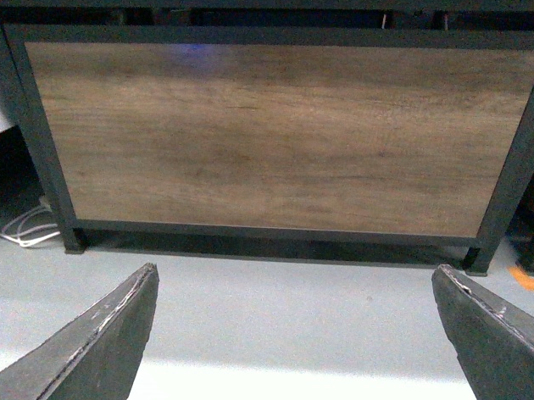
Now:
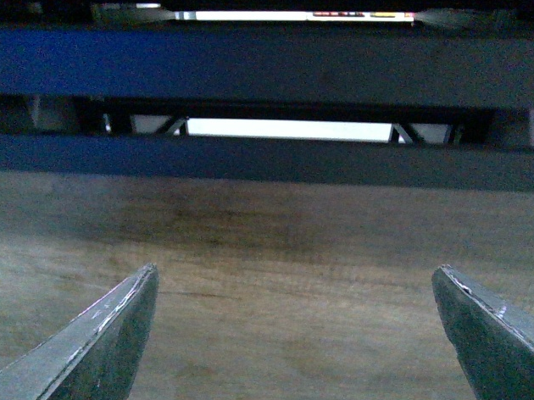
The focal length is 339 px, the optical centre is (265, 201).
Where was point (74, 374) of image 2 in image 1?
on the gripper
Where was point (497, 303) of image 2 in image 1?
on the gripper
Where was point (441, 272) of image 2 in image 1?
on the gripper
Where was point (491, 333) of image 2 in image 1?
on the gripper
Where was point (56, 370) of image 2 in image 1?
on the gripper
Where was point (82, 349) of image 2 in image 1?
on the gripper
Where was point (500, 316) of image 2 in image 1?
on the gripper
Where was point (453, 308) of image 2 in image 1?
on the gripper
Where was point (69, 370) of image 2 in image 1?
on the gripper
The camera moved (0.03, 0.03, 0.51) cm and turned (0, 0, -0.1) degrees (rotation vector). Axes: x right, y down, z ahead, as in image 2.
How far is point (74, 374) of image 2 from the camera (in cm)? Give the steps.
In image 1: it moves with the camera, so can't triangulate
Depth by eye: about 6.3 cm
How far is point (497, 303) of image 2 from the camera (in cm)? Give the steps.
In image 1: it moves with the camera, so can't triangulate
Depth by eye: about 7.9 cm
